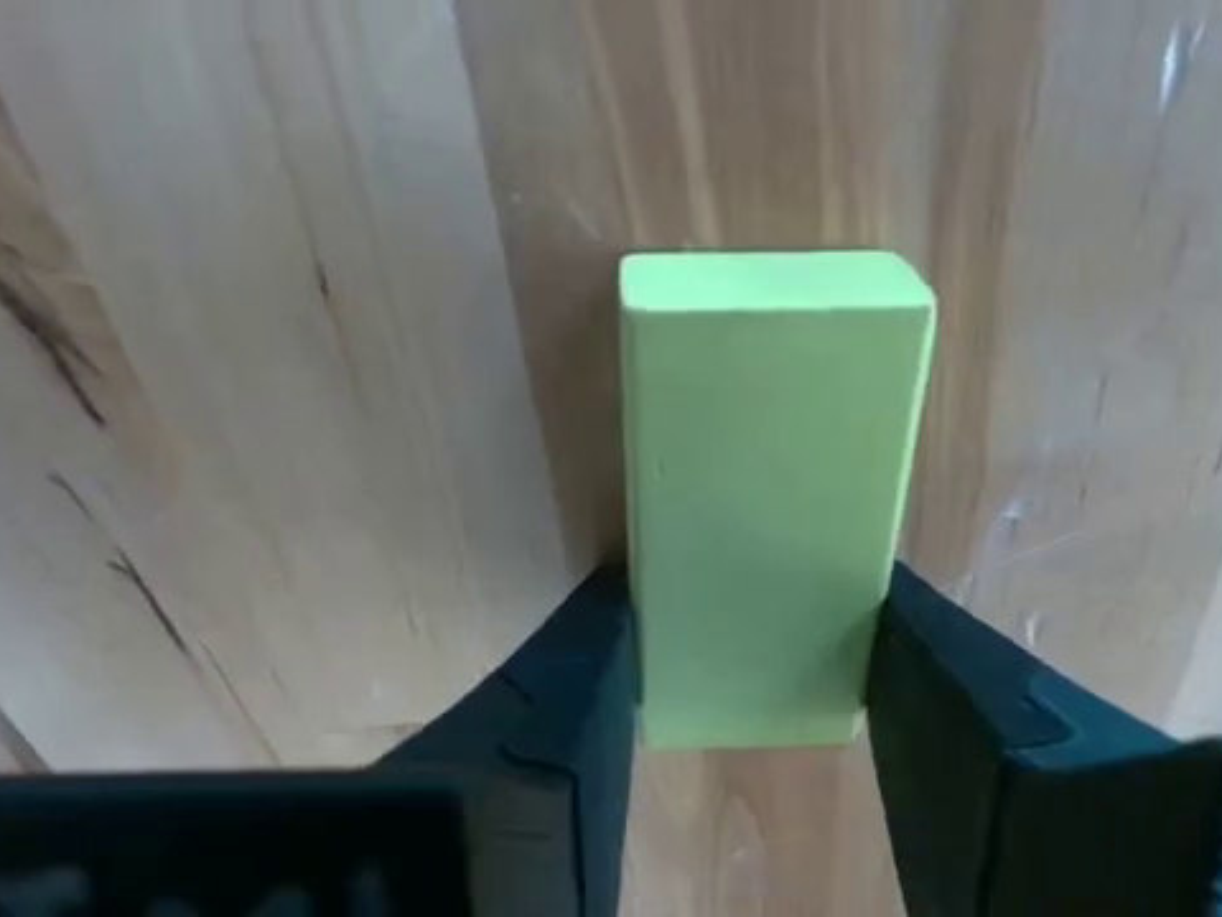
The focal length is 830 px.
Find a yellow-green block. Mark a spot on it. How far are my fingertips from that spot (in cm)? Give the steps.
Where the fingertips would meet: pixel (742, 602), depth ≈ 10.9 cm
Yellow-green block: pixel (780, 340), depth ≈ 7.6 cm
Forward = object depth - fingertip depth = 7.6 - 10.9 = -3.3 cm
Right of the fingertips ≈ 0.0 cm
Down from the fingertips ≈ -3.0 cm
Distance = √(forward² + right² + down²) = √((-3.3)² + 0.0² + (-3.0)²) = 4.5 cm
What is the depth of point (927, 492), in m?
0.10
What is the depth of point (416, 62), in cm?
7.6
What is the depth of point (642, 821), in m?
0.14
